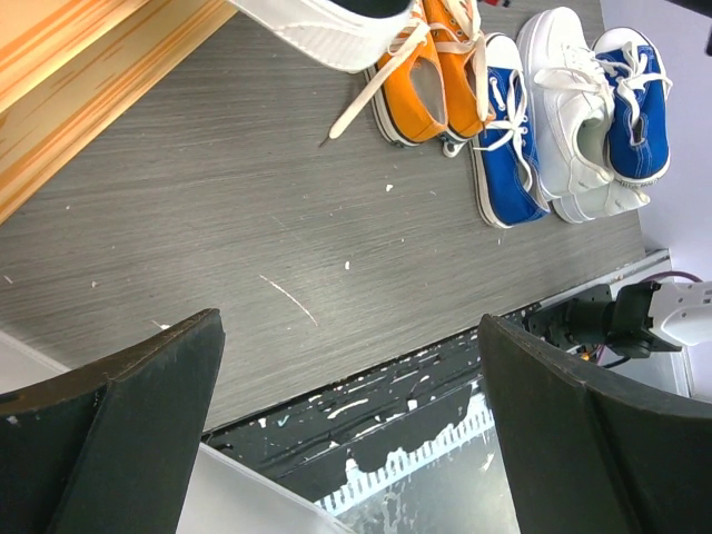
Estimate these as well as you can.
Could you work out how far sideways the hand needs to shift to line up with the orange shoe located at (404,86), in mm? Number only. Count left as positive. -51
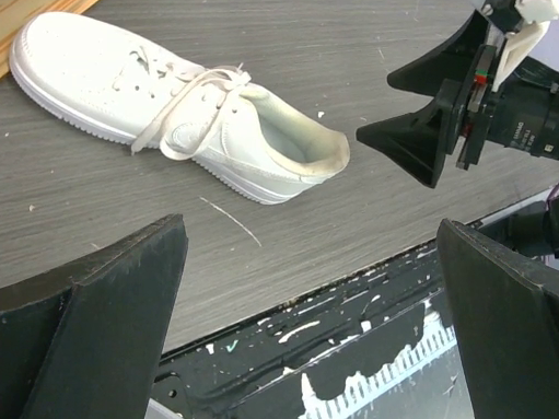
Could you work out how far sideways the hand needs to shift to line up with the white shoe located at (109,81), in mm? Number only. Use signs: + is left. +160
